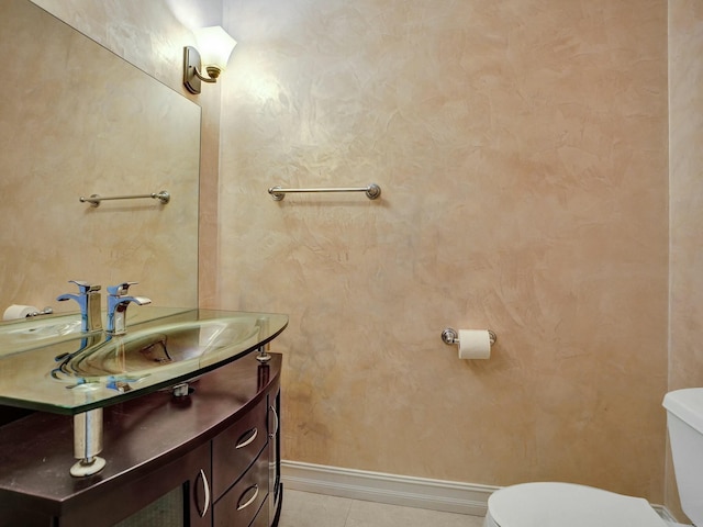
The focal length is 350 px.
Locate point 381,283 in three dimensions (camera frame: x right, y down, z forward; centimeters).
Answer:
(13, 9, 153)

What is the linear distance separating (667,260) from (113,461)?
180 cm

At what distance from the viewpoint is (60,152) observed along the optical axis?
0.97 m

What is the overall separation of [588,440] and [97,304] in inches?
70.4

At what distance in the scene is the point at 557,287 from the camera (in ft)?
4.59

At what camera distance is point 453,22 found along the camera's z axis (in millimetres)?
1469

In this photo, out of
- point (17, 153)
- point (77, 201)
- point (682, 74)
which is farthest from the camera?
point (682, 74)

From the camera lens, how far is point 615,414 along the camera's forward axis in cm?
137

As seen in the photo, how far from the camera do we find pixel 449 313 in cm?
147

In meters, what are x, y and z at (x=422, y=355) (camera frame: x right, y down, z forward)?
(0.30, 0.39, 1.49)

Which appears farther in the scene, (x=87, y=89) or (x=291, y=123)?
(x=291, y=123)

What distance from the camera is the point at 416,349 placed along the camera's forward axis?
1497 millimetres

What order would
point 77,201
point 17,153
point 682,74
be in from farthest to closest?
1. point 682,74
2. point 77,201
3. point 17,153

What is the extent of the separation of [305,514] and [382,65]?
193 centimetres

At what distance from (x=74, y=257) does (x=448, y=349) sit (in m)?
1.34

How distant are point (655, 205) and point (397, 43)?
121 cm

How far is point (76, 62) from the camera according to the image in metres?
1.01

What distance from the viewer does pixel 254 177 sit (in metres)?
1.65

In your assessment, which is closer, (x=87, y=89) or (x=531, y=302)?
(x=87, y=89)

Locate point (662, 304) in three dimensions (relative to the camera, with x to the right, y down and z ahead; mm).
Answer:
(1180, 156, 1336)

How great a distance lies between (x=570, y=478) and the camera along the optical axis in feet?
4.56

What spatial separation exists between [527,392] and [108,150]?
1.75 m

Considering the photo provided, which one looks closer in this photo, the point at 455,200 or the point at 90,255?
the point at 90,255
